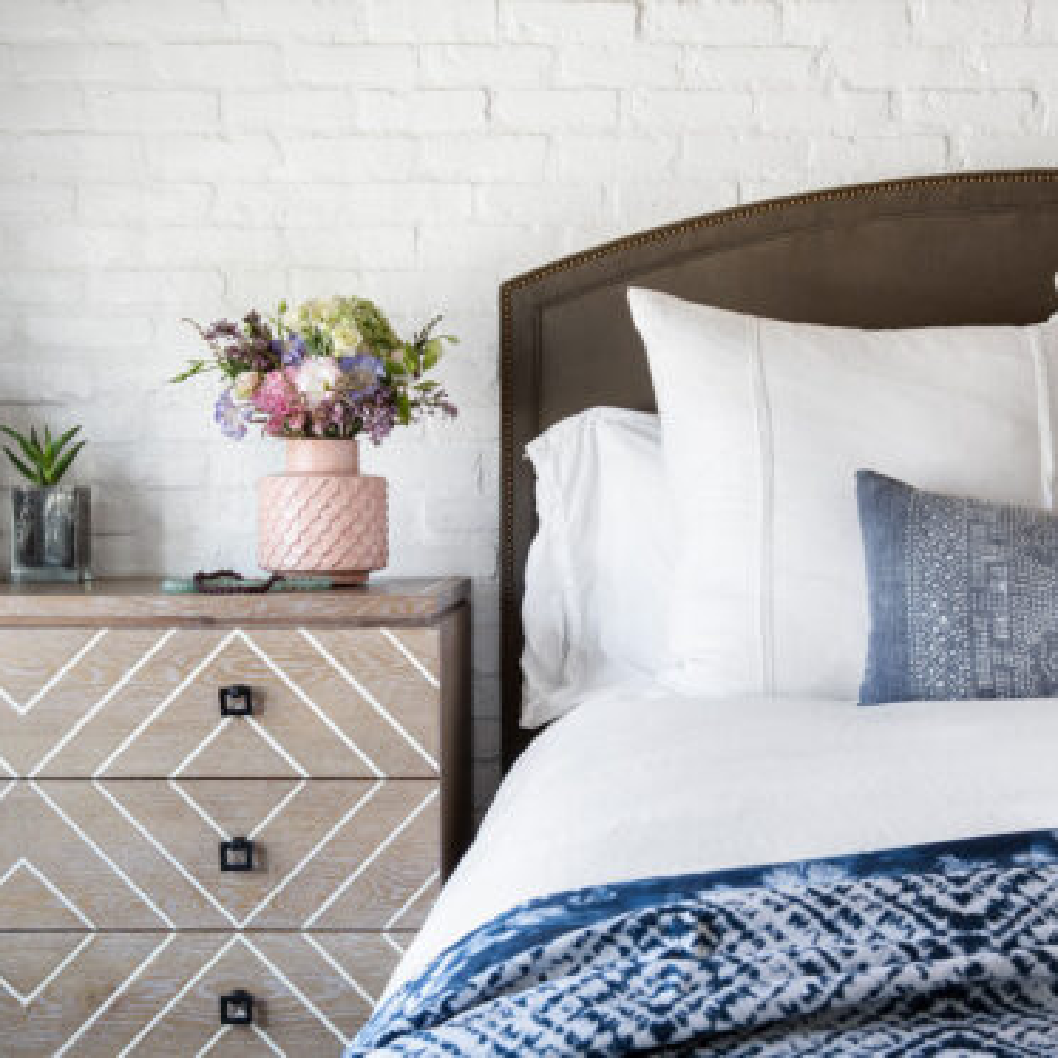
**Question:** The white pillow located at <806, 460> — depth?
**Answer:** Close to 224.1cm.

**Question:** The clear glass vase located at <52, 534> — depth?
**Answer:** Close to 252.6cm.

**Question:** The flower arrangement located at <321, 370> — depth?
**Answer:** Close to 237.0cm.

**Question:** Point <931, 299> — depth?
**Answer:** Close to 260.8cm.

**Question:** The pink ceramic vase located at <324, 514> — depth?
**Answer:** Close to 239.0cm.

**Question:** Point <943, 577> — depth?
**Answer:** Close to 208.7cm.

